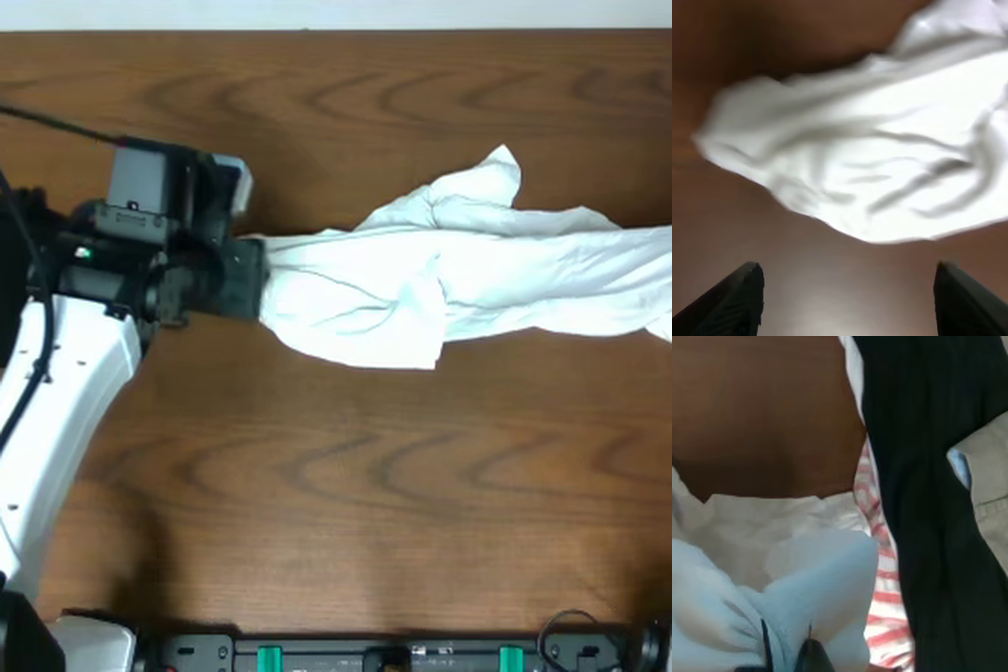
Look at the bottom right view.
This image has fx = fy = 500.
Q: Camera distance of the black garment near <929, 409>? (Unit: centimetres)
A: Close to 48.0 cm.
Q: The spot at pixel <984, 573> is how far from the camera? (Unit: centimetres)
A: The camera is 44.2 cm from the spot at pixel <984, 573>.
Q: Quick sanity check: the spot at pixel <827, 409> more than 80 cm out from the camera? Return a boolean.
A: False
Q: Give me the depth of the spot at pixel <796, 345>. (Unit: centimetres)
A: That's 51.4 cm.
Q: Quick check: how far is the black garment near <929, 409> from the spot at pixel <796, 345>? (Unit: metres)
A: Estimated: 0.155 m.
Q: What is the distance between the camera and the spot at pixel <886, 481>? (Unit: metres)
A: The camera is 0.464 m from the spot at pixel <886, 481>.
